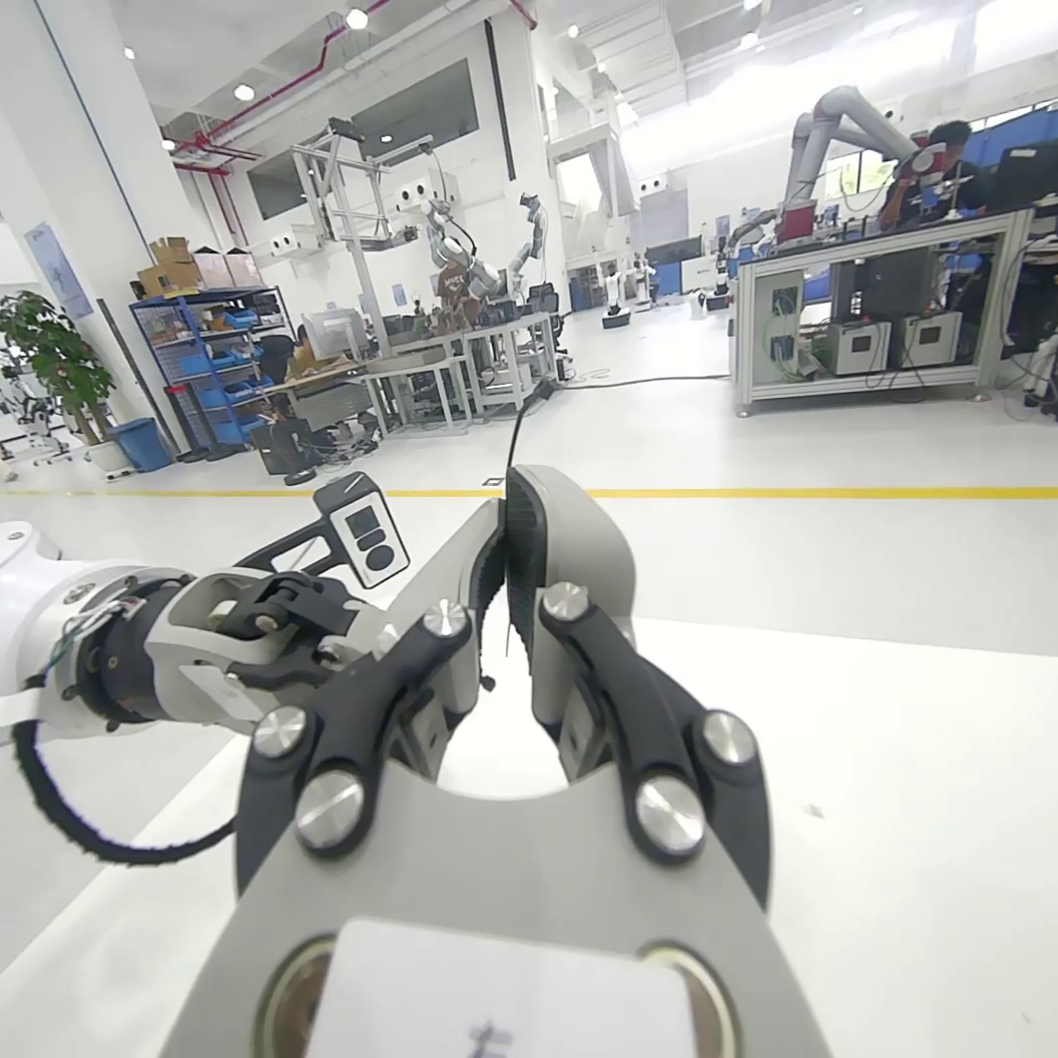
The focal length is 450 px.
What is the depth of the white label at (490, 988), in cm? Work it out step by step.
Physical size ≈ 3.4 cm
Opposite edges: (325, 988), (684, 988)
Apparent size = 684 − 325 = 359 px
Distance from the camera = focal length × physical size / apparent size = 450 × 3.4 / 359 = 4.3 cm
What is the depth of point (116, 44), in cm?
380.3
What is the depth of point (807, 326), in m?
2.81
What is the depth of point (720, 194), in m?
5.21
